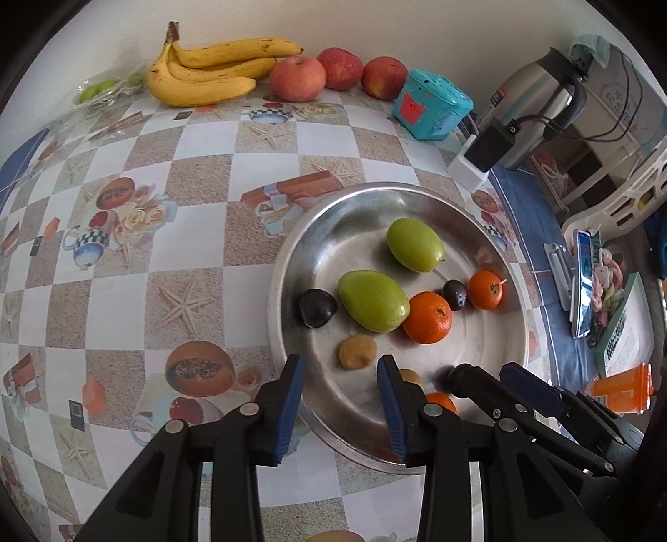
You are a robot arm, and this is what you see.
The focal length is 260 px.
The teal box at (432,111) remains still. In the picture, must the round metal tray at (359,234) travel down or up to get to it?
Up.
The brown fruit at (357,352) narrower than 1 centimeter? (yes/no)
No.
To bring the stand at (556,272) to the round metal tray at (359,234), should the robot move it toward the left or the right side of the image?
Left.
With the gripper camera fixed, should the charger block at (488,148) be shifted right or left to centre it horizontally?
Left.
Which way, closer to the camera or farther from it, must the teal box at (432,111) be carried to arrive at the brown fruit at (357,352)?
Closer.
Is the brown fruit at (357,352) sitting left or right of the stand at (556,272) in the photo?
Left.
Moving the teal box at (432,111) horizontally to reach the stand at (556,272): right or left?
Right.
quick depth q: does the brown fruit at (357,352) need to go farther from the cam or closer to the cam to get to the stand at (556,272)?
Farther.
